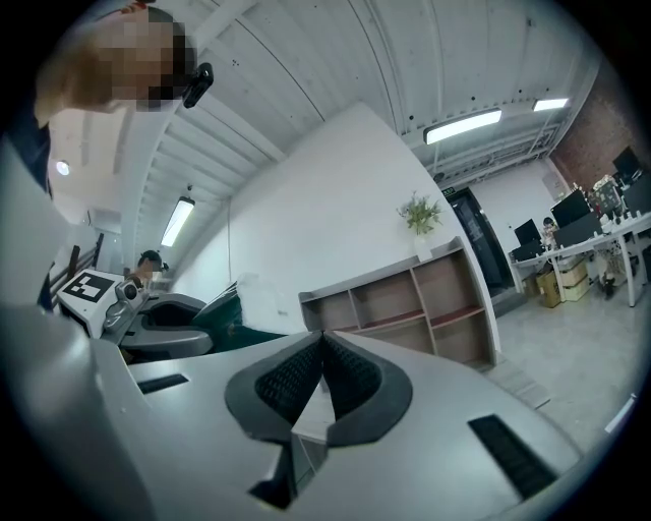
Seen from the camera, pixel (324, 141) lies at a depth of 48.3 in.
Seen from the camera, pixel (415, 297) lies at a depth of 28.2 in.
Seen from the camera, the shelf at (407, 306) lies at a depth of 28.7 in.
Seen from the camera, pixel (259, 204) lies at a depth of 58.8 in.
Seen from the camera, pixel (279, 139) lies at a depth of 55.6 in.
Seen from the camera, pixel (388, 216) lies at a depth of 33.9 in.
